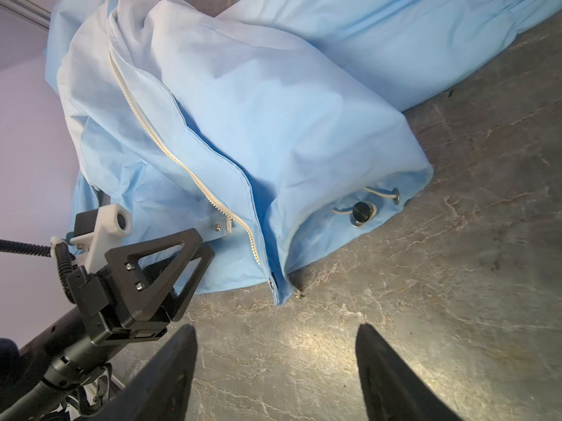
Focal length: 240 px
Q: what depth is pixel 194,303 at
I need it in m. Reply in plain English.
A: Looking through the camera, pixel 194,303 is about 0.323m away.
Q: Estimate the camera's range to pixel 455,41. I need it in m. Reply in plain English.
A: Seen from the camera, pixel 455,41 lies at a depth of 0.159m.
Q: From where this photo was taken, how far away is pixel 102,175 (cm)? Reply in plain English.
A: The range from the camera to pixel 102,175 is 36.7cm.
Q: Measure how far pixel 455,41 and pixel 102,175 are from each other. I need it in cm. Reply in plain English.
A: The segment joining pixel 455,41 and pixel 102,175 has a length of 45.6cm.
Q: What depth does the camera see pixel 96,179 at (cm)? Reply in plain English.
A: The depth of pixel 96,179 is 37.5cm.
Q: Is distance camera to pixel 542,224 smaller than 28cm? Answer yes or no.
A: yes
